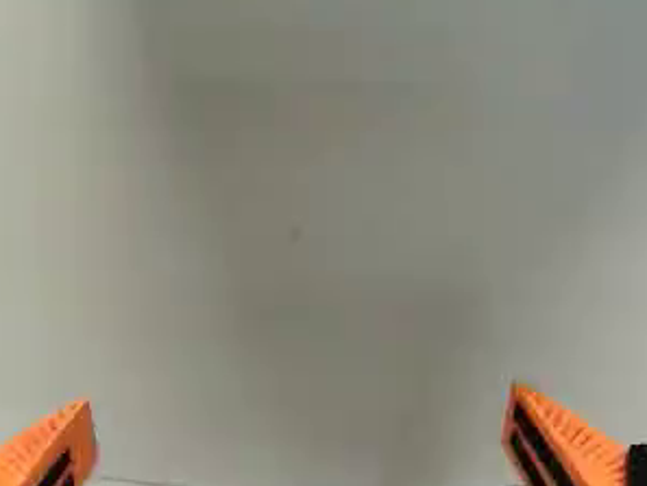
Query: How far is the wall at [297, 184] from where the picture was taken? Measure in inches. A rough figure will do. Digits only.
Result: 10
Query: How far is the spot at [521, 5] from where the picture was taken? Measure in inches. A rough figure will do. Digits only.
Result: 9
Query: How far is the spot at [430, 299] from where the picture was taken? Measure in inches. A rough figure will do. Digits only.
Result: 11
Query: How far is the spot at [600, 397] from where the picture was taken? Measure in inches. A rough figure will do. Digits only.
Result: 12
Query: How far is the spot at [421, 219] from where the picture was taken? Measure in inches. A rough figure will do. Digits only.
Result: 10
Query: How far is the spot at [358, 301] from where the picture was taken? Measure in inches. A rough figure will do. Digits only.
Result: 11
